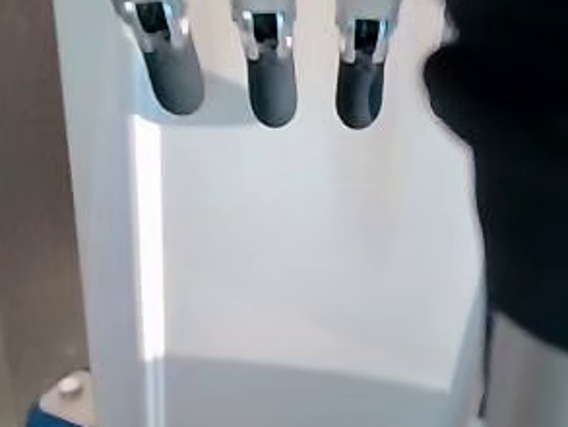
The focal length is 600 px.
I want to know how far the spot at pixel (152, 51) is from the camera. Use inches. 6.6 in.
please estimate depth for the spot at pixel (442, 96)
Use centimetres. 6.8 cm.
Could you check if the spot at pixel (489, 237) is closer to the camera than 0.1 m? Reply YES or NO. YES.
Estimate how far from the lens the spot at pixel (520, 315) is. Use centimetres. 6.7 cm.
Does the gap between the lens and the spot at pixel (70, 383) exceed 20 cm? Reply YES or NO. YES.
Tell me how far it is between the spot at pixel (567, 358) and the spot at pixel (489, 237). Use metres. 0.016 m.
